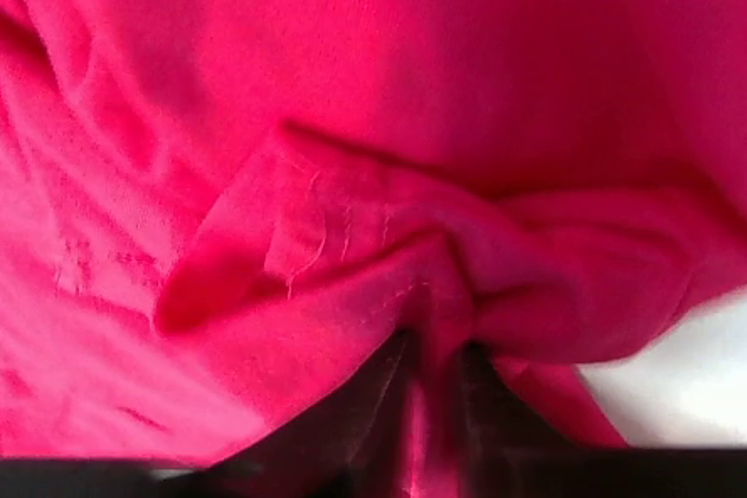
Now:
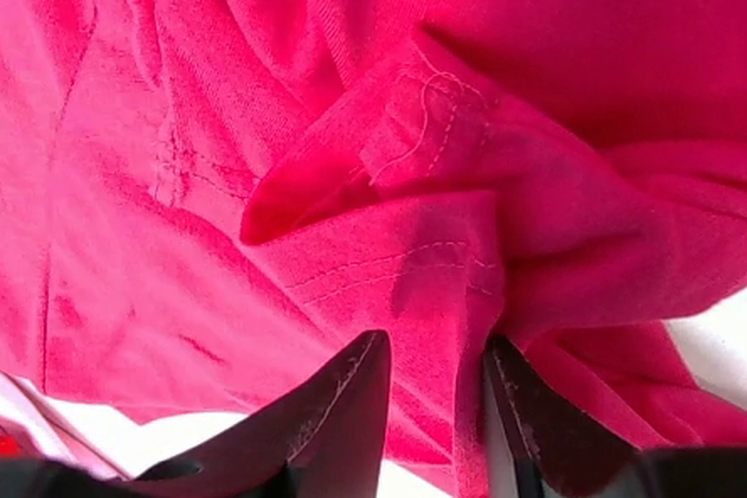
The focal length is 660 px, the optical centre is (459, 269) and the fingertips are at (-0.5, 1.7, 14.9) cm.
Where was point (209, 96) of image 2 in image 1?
[85, 192]
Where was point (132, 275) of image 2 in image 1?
[62, 352]
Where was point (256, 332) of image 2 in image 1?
[189, 402]
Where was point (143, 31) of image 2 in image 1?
[3, 137]
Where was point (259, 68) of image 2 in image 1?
[124, 167]
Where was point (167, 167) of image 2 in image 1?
[65, 258]
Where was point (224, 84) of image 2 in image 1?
[95, 183]
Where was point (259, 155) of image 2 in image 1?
[152, 241]
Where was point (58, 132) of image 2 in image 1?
out of view
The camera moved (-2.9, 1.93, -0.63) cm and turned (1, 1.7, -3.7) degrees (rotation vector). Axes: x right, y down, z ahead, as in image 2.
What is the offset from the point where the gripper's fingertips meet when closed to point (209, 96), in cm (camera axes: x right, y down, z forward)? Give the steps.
In image 1: (85, 192)
Lens distortion: small
With the camera's turn undone = (85, 192) rotated by (-1, -1.7, 3.7) degrees = (65, 177)
Disparity in x = 65 - 209 = -144 px
Pixels from centre = 65 - 459 = -394 px
Depth = (focal length * move right - pixels from centre * move ahead) / disparity = (660 * (-2.9) - (-394) * (-0.63)) / (-144) = (-1914 - 248.22) / (-144) = -2162.22 / (-144) = 15.0 cm
Right of the camera = (x - centre x) * depth / focal length = (209 - 459) * 15.0 / 660 = -5.7 cm
Down from the camera = (y - centre y) * depth / focal length = (96 - 269) * 15.0 / 660 = -3.9 cm
Offset = (right, down, depth) - fingertips = (-5.7, -3.9, 15.0) - (-0.5, 1.7, 14.9) = (-5.2, -5.6, 0.1) cm
Would closing now pinch that exact spot? no
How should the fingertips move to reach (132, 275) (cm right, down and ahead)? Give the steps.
In image 1: (62, 352)
Lens distortion: small
With the camera's turn undone = (62, 352) rotated by (-1, -1.7, 3.7) degrees = (29, 338)
Disparity in x = 29 - 132 = -103 px
Pixels from centre = 29 - 459 = -430 px
Depth = (focal length * move right - pixels from centre * move ahead) / disparity = (660 * (-2.9) - (-430) * (-0.63)) / (-103) = (-1914 - 270.9) / (-103) = -2184.9 / (-103) = 21.2 cm
Right of the camera = (x - centre x) * depth / focal length = (132 - 459) * 21.2 / 660 = -10.5 cm
Down from the camera = (y - centre y) * depth / focal length = (275 - 269) * 21.2 / 660 = 0.2 cm
Offset = (right, down, depth) - fingertips = (-10.5, 0.2, 21.2) - (-0.5, 1.7, 14.9) = (-10.0, -1.5, 6.3) cm
Would closing now pinch that exact spot? no
